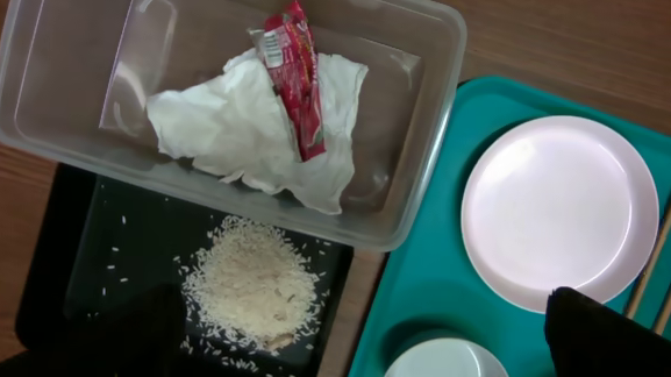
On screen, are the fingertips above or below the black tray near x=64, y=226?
below
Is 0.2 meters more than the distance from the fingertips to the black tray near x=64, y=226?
no
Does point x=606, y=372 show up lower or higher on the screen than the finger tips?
lower
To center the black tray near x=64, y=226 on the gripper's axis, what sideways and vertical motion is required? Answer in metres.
0.285 to the left, 0.131 down
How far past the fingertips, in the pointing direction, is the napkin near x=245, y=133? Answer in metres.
0.255
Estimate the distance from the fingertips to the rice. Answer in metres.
0.302
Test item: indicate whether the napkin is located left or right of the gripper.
left
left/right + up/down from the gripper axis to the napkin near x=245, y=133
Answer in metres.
0.112 to the left, 0.051 down
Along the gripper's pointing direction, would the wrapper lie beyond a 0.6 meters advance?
no
